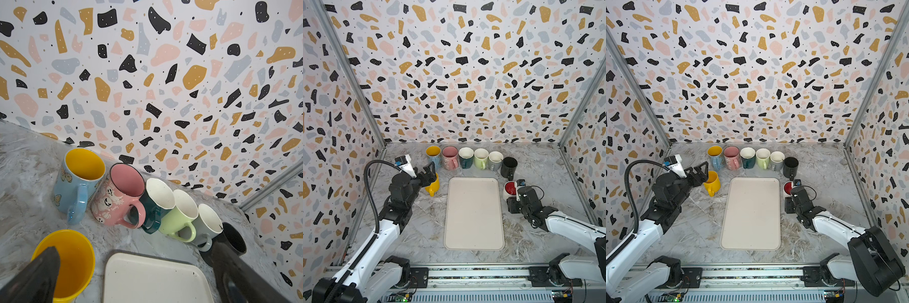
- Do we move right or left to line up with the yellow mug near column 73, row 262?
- My answer: left.
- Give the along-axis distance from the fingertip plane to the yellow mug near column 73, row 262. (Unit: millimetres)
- Approximately 117 millimeters.
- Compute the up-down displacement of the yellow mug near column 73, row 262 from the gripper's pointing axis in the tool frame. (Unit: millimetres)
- Jog 175 millimeters down.
